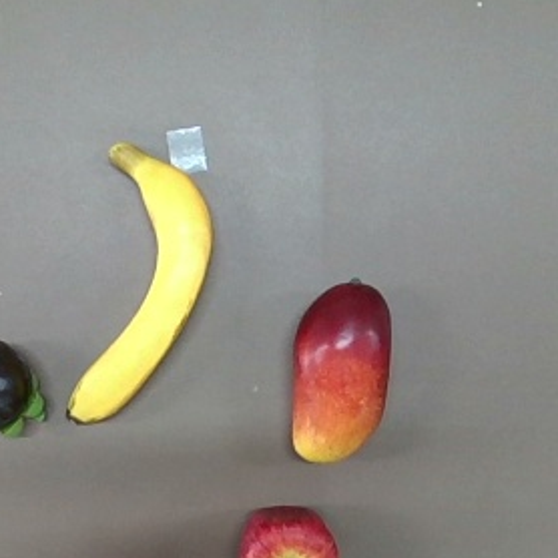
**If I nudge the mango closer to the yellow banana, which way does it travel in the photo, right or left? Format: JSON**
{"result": "left"}

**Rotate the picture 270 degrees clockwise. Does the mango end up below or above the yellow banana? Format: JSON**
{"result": "above"}

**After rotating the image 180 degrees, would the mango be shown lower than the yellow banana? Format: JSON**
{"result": "no"}

